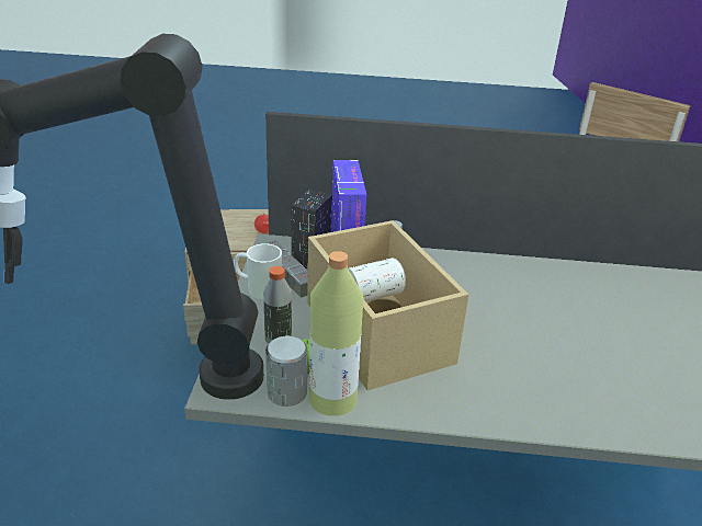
Relative to the camera, is the point at (30, 456) farther off than the bottle at pixel (276, 306)? Return a boolean. true
depth from camera for the can at pixel (380, 278)
In cm, please. Round it. Don't use digits. one hundred thirty-three centimetres
For the log: distance between the bottle at pixel (276, 306) and the point at (385, 271)? In cm, please. Round it. Don't use digits. twenty-three centimetres
Estimate the distance that separates the mug at pixel (257, 267) and the can at pixel (380, 278). In cm, please. Round it. Don't use digits. twenty-nine centimetres
Give me the depth of the mug at pixel (257, 267). In cm, please. Round it. Don't use digits. one hundred forty-six centimetres
Find the distance between the point at (234, 374) and the camera. In cm, please. Round it. Don't use digits. one hundred twenty-three centimetres
Can you tell how far the point at (565, 281) is from the camera? In cm, please. Round it. Don't use digits. one hundred sixty-one centimetres
